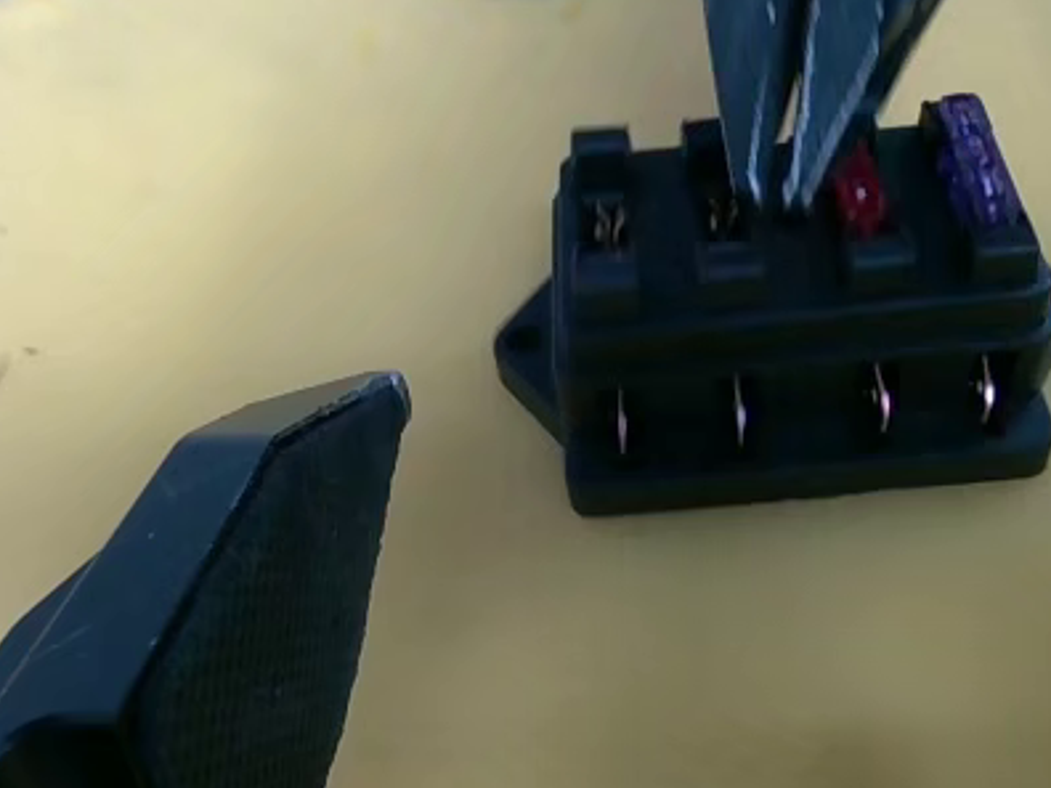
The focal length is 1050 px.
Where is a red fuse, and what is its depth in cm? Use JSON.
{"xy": [863, 208], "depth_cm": 12.5}
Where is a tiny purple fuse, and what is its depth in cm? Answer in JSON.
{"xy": [970, 160], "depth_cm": 12.3}
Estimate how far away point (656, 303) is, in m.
0.126
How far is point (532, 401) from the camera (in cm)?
14.7
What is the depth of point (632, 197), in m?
0.135
